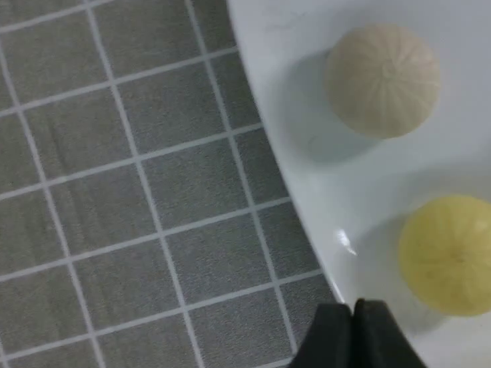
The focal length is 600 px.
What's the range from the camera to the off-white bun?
26.1 centimeters
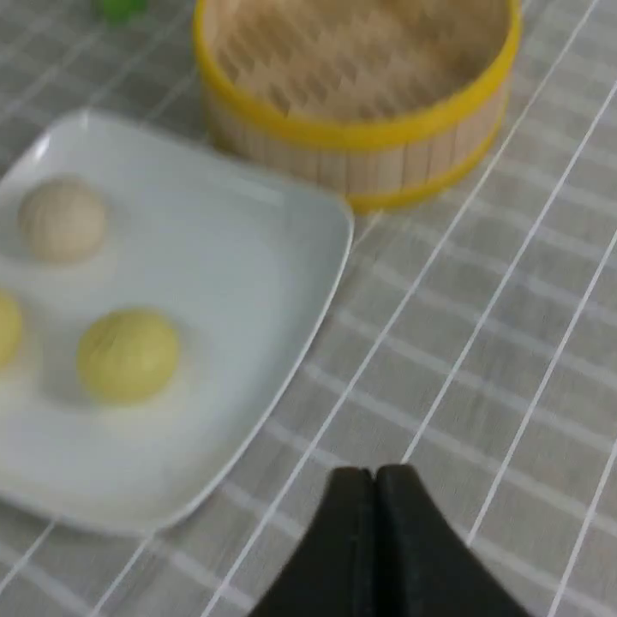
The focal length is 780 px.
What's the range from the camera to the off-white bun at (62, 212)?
47.5 centimeters
